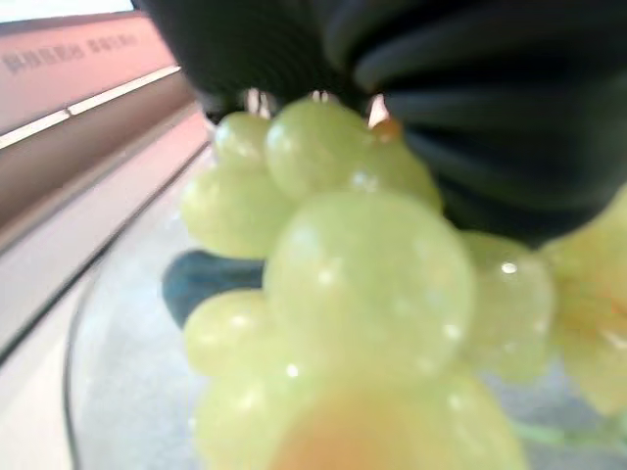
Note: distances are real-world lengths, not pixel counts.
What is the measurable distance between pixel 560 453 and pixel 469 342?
6.46 inches

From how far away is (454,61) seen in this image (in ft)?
0.15

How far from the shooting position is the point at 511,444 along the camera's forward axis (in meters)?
0.07

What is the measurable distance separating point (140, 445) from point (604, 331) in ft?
0.86

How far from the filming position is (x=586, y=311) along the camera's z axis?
7.6 cm

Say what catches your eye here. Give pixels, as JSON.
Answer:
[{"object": "grapes", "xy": [362, 284]}]

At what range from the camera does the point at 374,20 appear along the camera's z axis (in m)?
0.05

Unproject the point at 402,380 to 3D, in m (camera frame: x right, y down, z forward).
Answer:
(0.015, 0.024, 0.057)

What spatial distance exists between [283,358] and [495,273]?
1.93 inches

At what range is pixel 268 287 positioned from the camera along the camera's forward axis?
6.6 centimetres

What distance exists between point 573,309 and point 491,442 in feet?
0.13

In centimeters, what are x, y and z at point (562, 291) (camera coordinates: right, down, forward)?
(6.3, 1.0, 7.9)

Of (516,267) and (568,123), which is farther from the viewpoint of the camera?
(516,267)

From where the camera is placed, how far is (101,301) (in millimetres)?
267

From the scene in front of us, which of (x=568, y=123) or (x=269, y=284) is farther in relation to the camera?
(x=269, y=284)

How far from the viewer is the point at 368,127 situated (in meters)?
0.07

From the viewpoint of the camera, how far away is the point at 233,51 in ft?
0.21
